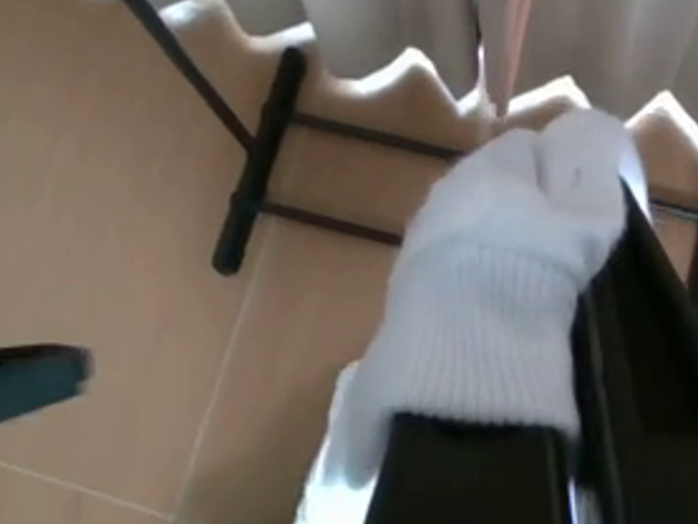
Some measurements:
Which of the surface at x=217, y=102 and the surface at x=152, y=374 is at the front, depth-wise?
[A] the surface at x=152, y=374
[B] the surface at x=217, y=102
B
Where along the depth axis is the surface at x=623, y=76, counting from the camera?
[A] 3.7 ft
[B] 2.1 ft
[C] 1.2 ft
A
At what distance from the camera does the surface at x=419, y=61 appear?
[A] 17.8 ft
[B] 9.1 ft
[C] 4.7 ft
C
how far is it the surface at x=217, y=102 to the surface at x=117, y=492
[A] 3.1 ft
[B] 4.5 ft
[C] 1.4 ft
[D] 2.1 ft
D
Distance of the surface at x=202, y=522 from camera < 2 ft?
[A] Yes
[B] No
B
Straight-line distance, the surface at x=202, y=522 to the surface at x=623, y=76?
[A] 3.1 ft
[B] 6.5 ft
A
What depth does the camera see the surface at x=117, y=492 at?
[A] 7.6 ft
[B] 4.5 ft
B
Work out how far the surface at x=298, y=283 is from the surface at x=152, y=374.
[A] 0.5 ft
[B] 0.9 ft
B
